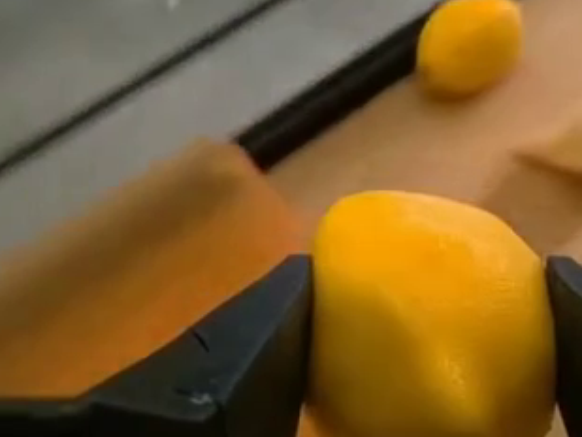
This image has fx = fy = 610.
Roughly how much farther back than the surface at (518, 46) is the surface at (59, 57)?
about 1.57 m

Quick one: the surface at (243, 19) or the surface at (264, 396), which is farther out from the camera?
the surface at (243, 19)

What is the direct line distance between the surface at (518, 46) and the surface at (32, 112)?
about 1.68 m

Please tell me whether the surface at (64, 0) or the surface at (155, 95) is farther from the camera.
the surface at (64, 0)

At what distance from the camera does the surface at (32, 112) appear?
about 1.77 m

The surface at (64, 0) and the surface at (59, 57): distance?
about 0.30 m

